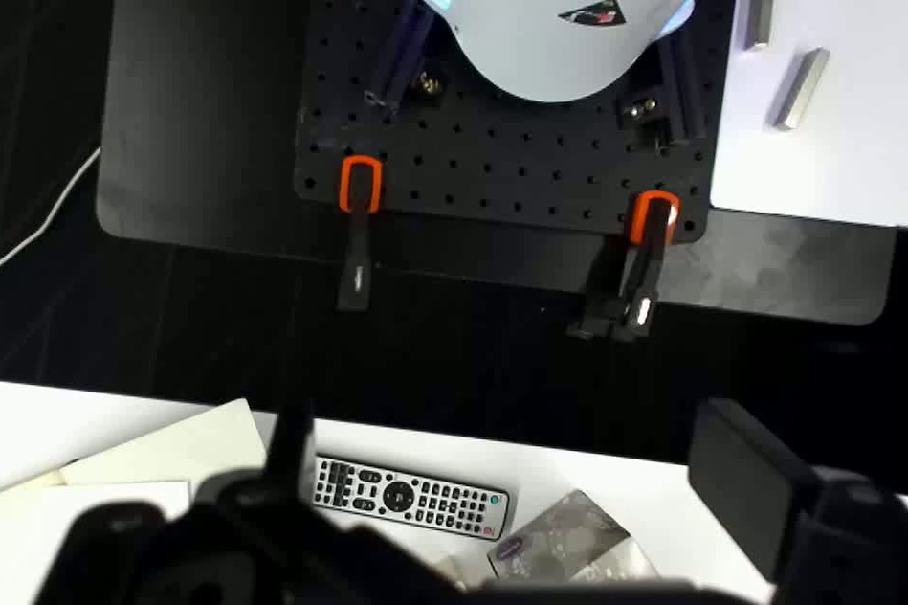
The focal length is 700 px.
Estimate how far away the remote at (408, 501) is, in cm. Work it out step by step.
True span ≈ 4.9 cm
Endpoints: (404, 522), (414, 473)
Apparent span = √((414 − 404)² + (522 − 473)²) = 50 px
Distance from the camera = focal length × true span ÷ apparent span = 700 × 4.9 ÷ 50 = 68.6 cm
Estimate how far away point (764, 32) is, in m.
0.508
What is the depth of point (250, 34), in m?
0.518
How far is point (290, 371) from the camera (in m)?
1.442
